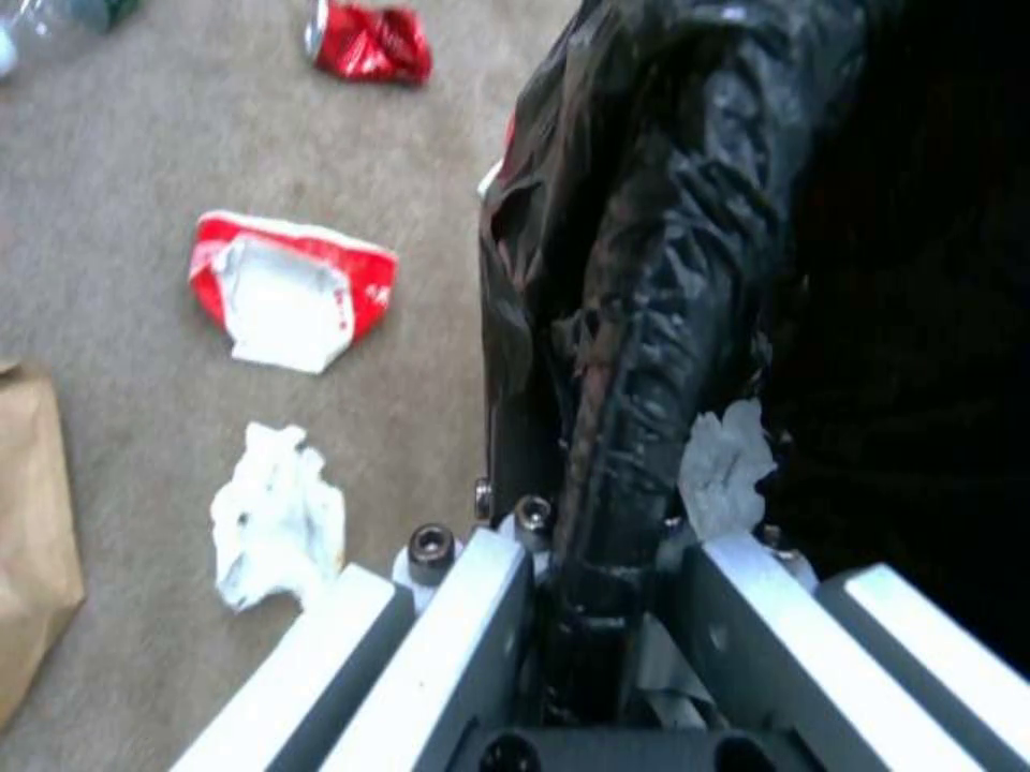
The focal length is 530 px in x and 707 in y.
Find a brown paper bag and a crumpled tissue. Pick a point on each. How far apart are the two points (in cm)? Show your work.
Brown paper bag: pixel (32, 515), depth ≈ 31.1 cm
Crumpled tissue: pixel (277, 518), depth ≈ 37.0 cm
Difference in the image plane ≈ 12.0 cm
Depth difference = 37.0 - 31.1 = 5.9 cm
Total distance = sqrt(difference in the image plane^2 + depth difference^2) = sqrt(12.0^2 + 5.9^2) = 13.4 cm
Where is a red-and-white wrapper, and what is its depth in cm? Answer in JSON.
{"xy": [289, 292], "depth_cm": 41.1}
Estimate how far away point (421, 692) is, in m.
0.08
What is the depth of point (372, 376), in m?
0.45
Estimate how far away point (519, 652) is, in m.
0.10
